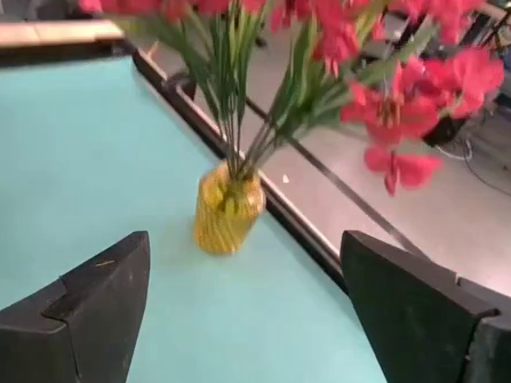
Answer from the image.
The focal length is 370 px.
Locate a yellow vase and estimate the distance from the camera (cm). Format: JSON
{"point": [226, 209], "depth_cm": 37.6}
